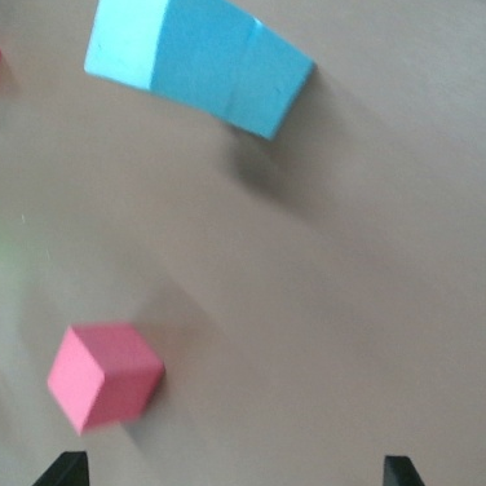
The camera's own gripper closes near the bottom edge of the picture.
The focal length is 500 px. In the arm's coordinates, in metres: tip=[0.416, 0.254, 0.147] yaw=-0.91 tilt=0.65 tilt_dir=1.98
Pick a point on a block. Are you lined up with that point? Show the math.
Block: pixel (105, 375)
Spot straight below the gripper: (417, 389)
Offset right in the picture ≈ -0.210 m
Offset up in the picture ≈ 0.000 m
Picture right, in the arm's axes = (cos(yaw), sin(yaw)) = (cos(-0.91), sin(-0.91)) = (0.614, -0.790)
Picture up, in the arm's axes = (-sin(yaw), cos(yaw)) = (0.790, 0.614)
Move = offset right * picture right + offset up * picture up = -0.210 * (0.614, -0.790) + 0.000 * (0.790, 0.614) = (-0.129, 0.166) m
Goal = tip + move = (0.416, 0.254) + (-0.129, 0.166) = (0.287, 0.420) m
Distance to move = sqrt((-0.129)^2 + 0.166^2) = 0.210 m
Lined up (within 0.02 m)? 0.210 >= 0.02, so no
